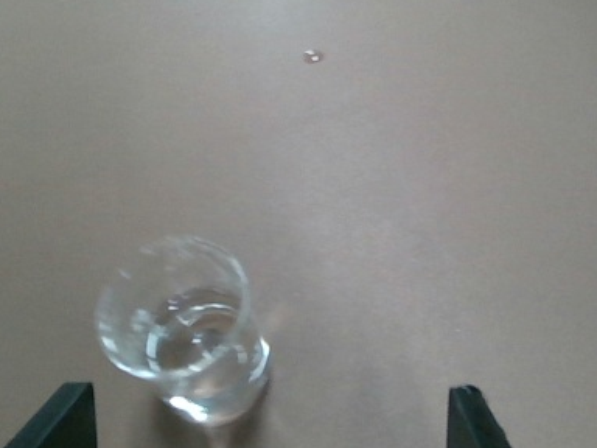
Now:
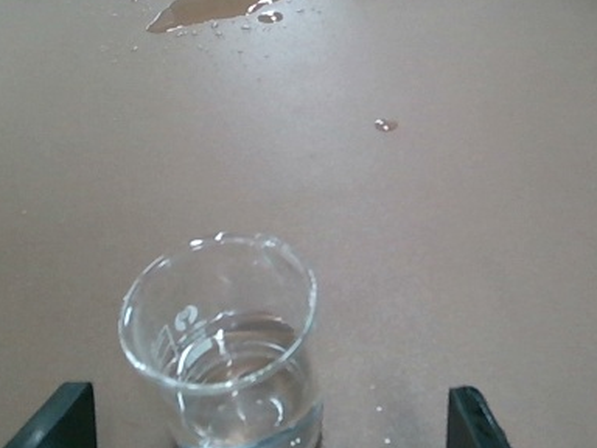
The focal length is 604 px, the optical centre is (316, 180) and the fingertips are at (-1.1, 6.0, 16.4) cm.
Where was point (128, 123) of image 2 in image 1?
[82, 70]
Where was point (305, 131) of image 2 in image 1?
[241, 69]
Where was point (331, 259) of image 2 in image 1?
[269, 210]
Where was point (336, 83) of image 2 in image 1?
[270, 13]
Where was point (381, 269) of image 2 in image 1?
[315, 219]
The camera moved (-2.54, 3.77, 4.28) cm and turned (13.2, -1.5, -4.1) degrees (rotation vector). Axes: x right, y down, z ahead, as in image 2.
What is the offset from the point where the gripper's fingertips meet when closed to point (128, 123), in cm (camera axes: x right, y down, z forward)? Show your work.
Same point in image 1: (82, 70)
Lens distortion: small
Without the rotation = (82, 70) rotated by (-13.2, 1.5, 4.1) degrees = (107, 195)
Parallax in y = 195 - 123 = 72 px
Pixels from centre = 195 - 180 = 15 px
Depth = (focal length * move down - pixels from centre * move ahead) / parallax = (604 * 3.77 - 15 * 4.28) / 72 = (2277.08 - 64.2) / 72 = 2212.88 / 72 = 30.7 cm
Right of the camera = (x - centre x) * depth / focal length = (128 - 316) * 30.7 / 604 = -9.6 cm
Down from the camera = (y - centre y) * depth / focal length = (123 - 180) * 30.7 / 604 = -2.9 cm
From the fingertips = (right, down, depth) - fingertips = (-9.6, -2.9, 30.7) - (-1.1, 6.0, 16.4) = (-8.5, -8.9, 14.3) cm
Would closing now pinch that exact spot? no
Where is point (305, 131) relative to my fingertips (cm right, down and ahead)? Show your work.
Same point in image 1: (241, 69)
Lens distortion: small
Without the rotation = (241, 69) rotated by (-13.2, 1.5, 4.1) degrees = (261, 205)
Parallax in y = 205 - 131 = 74 px
Pixels from centre = 205 - 180 = 25 px
Depth = (focal length * move down - pixels from centre * move ahead) / parallax = (604 * 3.77 - 25 * 4.28) / 74 = (2277.08 - 107) / 74 = 2170.08 / 74 = 29.3 cm
Right of the camera = (x - centre x) * depth / focal length = (305 - 316) * 29.3 / 604 = -0.5 cm
Down from the camera = (y - centre y) * depth / focal length = (131 - 180) * 29.3 / 604 = -2.4 cm
From the fingertips = (right, down, depth) - fingertips = (-0.5, -2.4, 29.3) - (-1.1, 6.0, 16.4) = (0.6, -8.4, 12.9) cm
Would closing now pinch that exact spot? no
